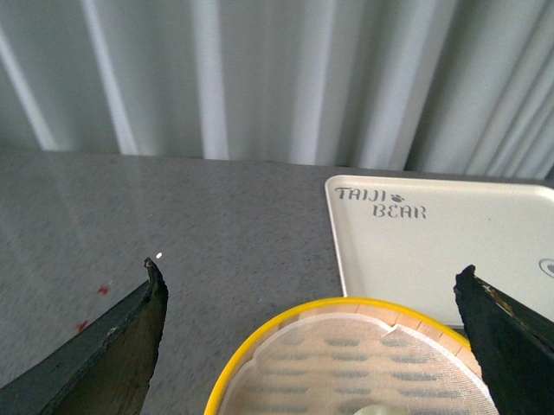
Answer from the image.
Relative to the hand, does the tray at (407, 233) fall on the left or right?

Right, as far as I can tell.

Along the approach vector, what's the offset from the TCP to the tray at (407, 233)?

It's 32.9 centimeters.

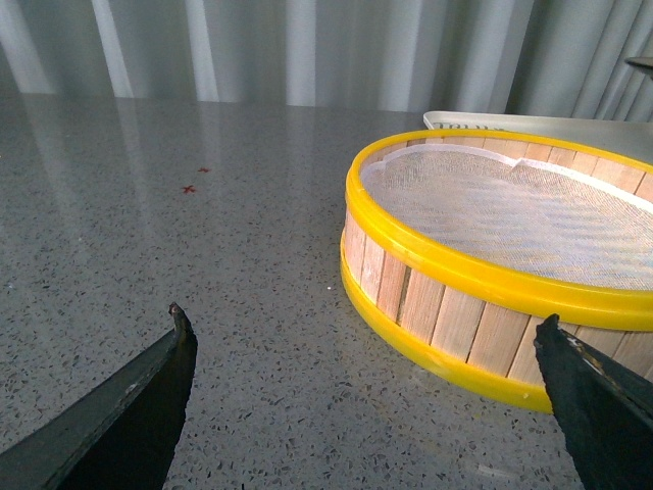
Relative to the hand, does the steamer basket at (461, 313) fall on the left or right?

Right, as far as I can tell.

Along the approach vector, what's the offset from the TCP to the steamer basket at (461, 313)?

It's 6.4 centimeters.

